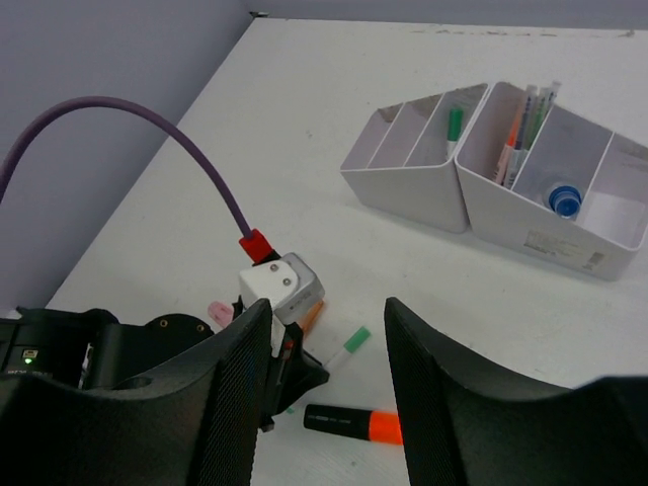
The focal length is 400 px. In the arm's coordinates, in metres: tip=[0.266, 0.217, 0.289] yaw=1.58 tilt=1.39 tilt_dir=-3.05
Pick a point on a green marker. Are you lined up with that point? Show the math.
Green marker: at (456, 118)
Where the gripper would land if lowered vertically: (447, 396)
Error right in the image ≈ 0.057 m
Error up in the image ≈ 0.244 m
Image right, in the arm's axes = (cos(yaw), sin(yaw)) = (cos(1.58), sin(1.58)) = (-0.009, 1.000)
Image up, in the arm's axes = (-sin(yaw), cos(yaw)) = (-1.000, -0.009)
Move = error right * image right + error up * image up = 0.057 * (-0.009, 1.000) + 0.244 * (-1.000, -0.009) = (-0.245, 0.055) m
New position = tip + move = (0.266, 0.217) + (-0.245, 0.055) = (0.021, 0.272) m
Distance to move = sqrt((-0.245)^2 + 0.055^2) = 0.251 m
Lined up (within 0.02 m)? 0.251 >= 0.02, so no
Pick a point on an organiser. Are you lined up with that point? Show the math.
Organiser: at (574, 151)
Where the gripper would land if lowered vertically: (447, 396)
Error right in the image ≈ 0.147 m
Error up in the image ≈ 0.180 m
Image right, in the arm's axes = (cos(yaw), sin(yaw)) = (cos(1.58), sin(1.58)) = (-0.009, 1.000)
Image up, in the arm's axes = (-sin(yaw), cos(yaw)) = (-1.000, -0.009)
Move = error right * image right + error up * image up = 0.147 * (-0.009, 1.000) + 0.180 * (-1.000, -0.009) = (-0.181, 0.145) m
New position = tip + move = (0.266, 0.217) + (-0.181, 0.145) = (0.085, 0.362) m
Distance to move = sqrt((-0.181)^2 + 0.145^2) = 0.232 m
Lined up (within 0.02 m)? 0.232 >= 0.02, so no
